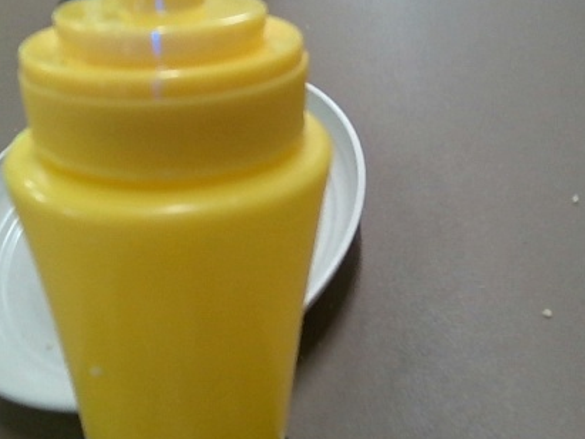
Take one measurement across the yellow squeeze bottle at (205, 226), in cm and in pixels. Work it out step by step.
Real size ≈ 4.4 cm
Edge pixels: (14, 201), (312, 241)
Size in the image = √((312 - 14)² + (241 - 201)²) = 301 px
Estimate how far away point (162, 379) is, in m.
0.08
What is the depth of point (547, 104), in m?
0.28
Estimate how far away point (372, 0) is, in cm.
39.0
